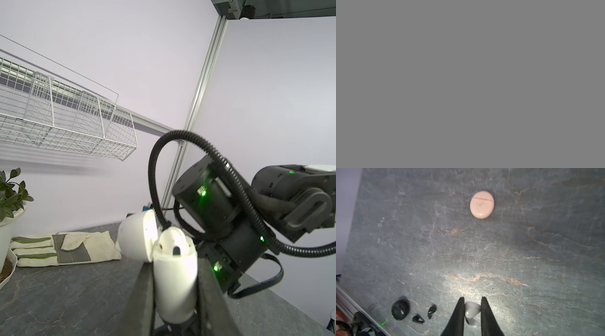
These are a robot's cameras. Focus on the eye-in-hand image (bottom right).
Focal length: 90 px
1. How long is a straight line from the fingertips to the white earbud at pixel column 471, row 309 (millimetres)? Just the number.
15
